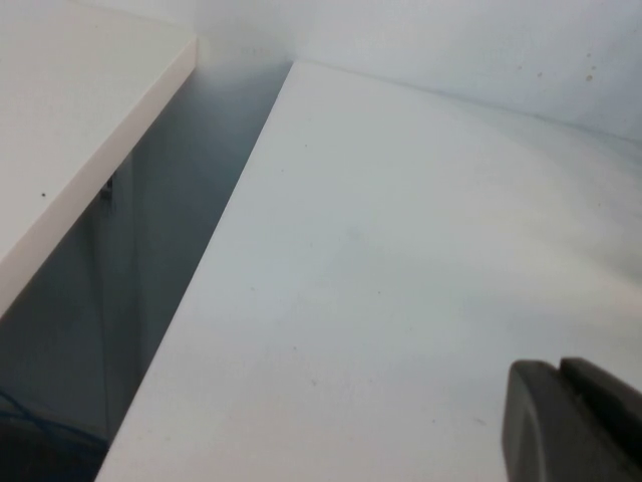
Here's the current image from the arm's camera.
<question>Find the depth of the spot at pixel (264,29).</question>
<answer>55.5 cm.</answer>
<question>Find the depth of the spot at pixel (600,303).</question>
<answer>38.0 cm.</answer>
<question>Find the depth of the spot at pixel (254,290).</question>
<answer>32.1 cm.</answer>
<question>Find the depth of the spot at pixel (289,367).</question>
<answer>28.7 cm.</answer>
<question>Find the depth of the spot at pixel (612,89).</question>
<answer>56.1 cm.</answer>
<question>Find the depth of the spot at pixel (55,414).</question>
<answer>96.7 cm.</answer>
